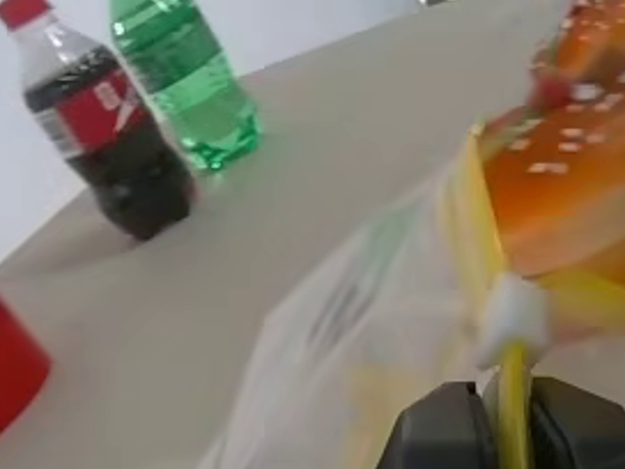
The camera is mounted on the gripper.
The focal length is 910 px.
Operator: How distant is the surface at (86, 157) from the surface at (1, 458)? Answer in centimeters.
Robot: around 20.0 centimeters
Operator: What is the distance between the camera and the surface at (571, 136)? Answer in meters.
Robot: around 0.157 meters
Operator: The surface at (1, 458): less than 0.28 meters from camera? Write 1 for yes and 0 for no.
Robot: 0
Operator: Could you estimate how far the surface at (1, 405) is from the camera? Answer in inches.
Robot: around 17.6 inches
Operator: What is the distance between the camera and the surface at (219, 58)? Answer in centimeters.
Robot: around 60.9 centimeters
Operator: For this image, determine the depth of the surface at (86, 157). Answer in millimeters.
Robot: around 554 millimeters
